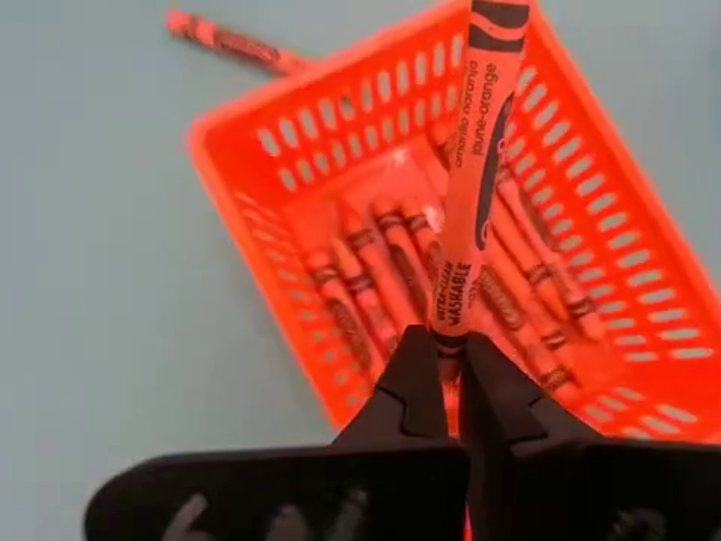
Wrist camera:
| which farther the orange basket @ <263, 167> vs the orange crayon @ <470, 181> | the orange basket |
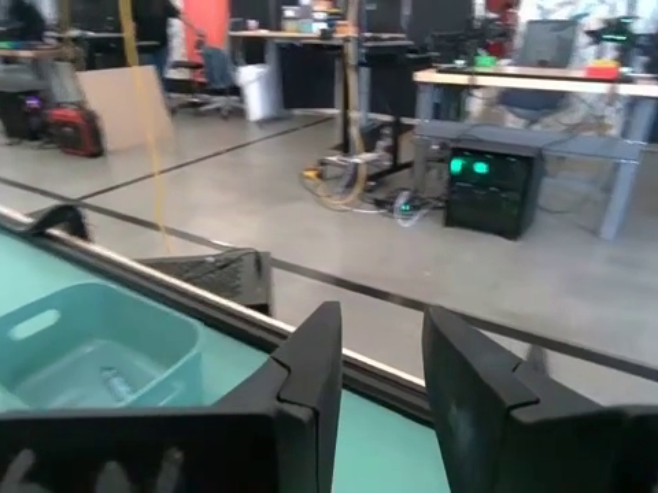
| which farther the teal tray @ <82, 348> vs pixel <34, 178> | pixel <34, 178> |
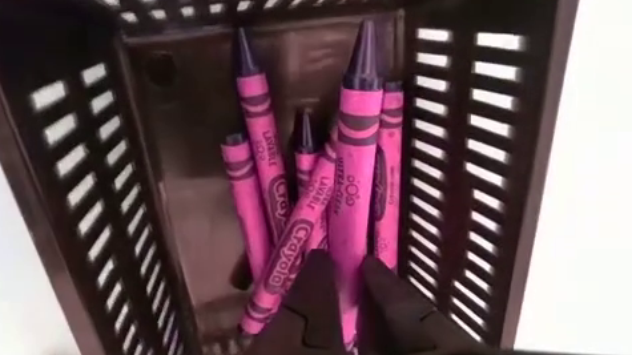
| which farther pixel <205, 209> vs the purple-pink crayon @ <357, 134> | pixel <205, 209> |
